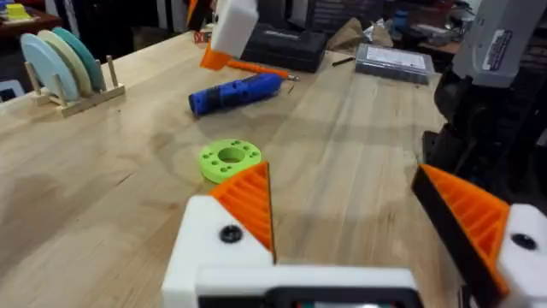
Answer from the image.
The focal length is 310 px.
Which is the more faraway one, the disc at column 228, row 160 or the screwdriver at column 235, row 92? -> the screwdriver
